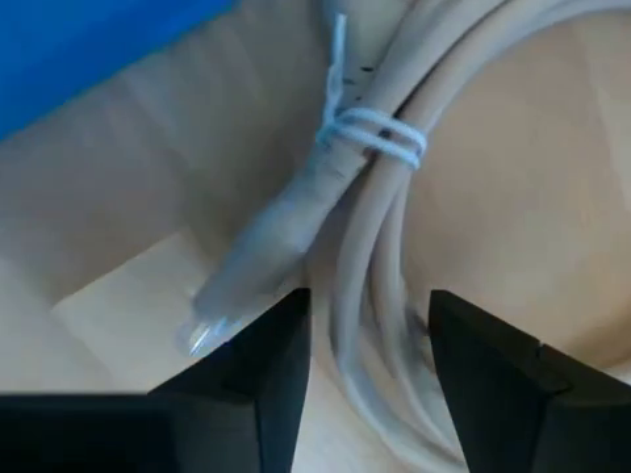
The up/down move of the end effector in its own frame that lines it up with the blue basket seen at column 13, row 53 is 6.0 cm up.
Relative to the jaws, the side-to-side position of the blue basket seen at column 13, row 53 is 7.3 cm to the left.
